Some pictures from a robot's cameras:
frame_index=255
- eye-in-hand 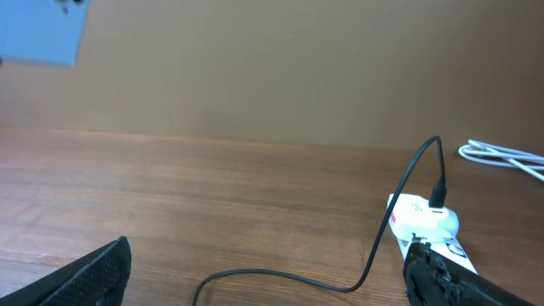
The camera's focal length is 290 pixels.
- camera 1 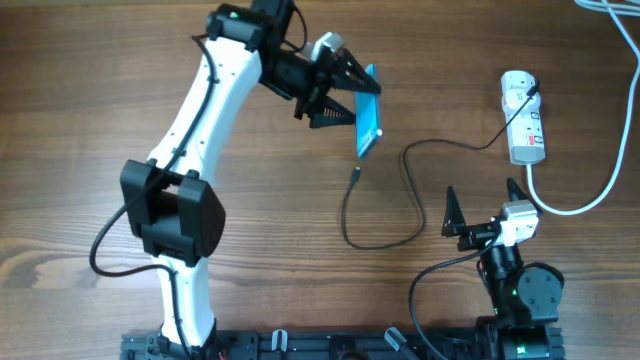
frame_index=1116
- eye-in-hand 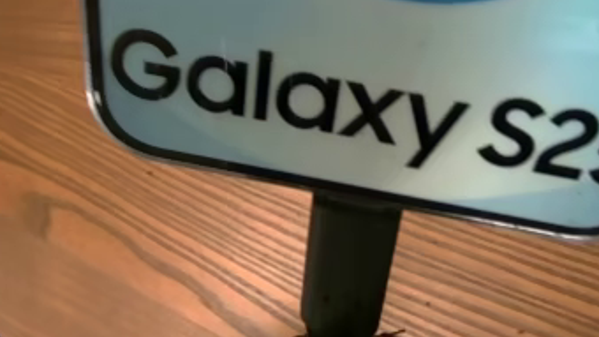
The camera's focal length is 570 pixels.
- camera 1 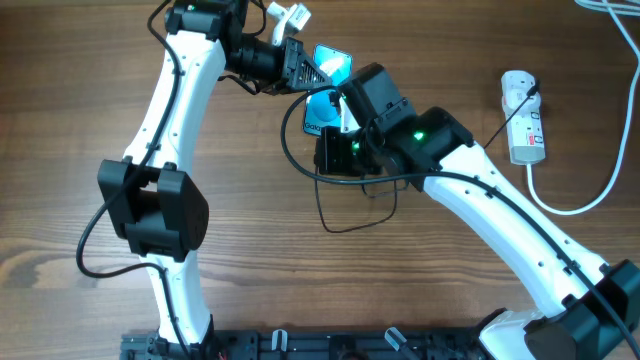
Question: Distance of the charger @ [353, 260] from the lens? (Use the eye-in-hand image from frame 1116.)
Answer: That's 81 millimeters.

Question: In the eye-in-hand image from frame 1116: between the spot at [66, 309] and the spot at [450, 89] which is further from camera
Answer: The spot at [66, 309] lies farther out.

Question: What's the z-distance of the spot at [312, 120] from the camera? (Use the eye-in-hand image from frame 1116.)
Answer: Maybe 68 millimeters.

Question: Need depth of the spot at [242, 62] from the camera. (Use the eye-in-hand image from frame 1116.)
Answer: The depth is 66 millimeters.

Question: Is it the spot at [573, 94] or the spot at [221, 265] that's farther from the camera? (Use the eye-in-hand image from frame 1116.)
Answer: My answer is the spot at [221, 265].

